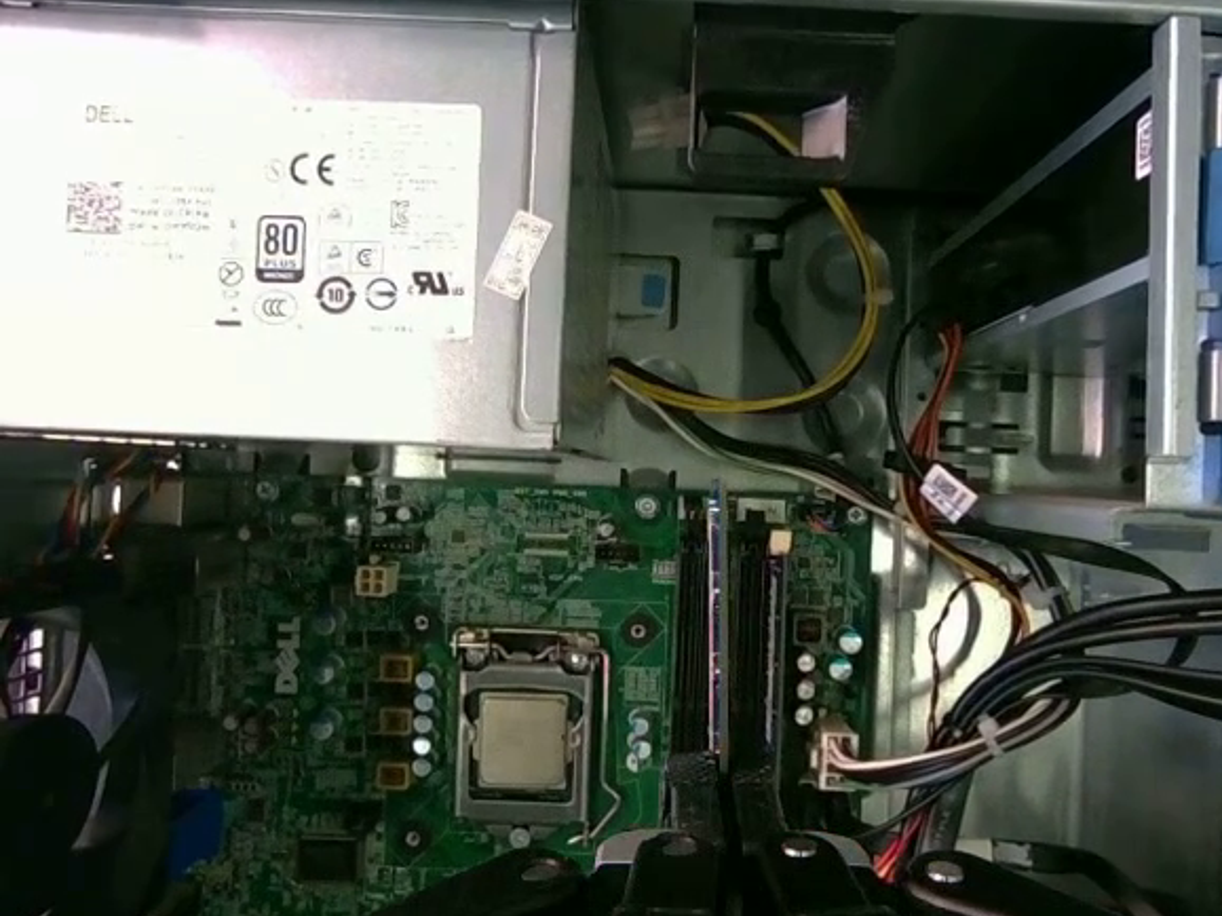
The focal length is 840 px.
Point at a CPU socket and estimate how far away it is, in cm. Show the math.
Location: (528, 682)
Edges: (526, 632), (526, 824)
Size in the image = 824 - 632 = 192 px
Real size ≈ 6.5 cm
Distance from the camera = focal length * real size / size in the image = 840 * 6.5 / 192 = 28.4 cm
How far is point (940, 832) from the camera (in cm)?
23.2
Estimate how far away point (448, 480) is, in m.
0.29
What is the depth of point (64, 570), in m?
0.21
